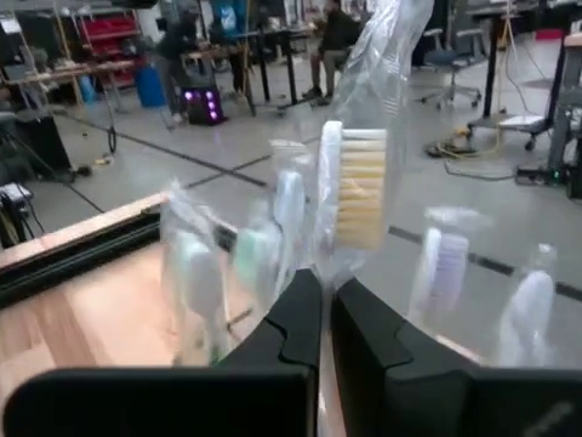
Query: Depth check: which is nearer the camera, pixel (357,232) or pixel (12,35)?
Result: pixel (357,232)
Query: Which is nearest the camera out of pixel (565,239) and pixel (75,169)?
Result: pixel (565,239)
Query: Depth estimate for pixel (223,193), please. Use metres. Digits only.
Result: 2.89
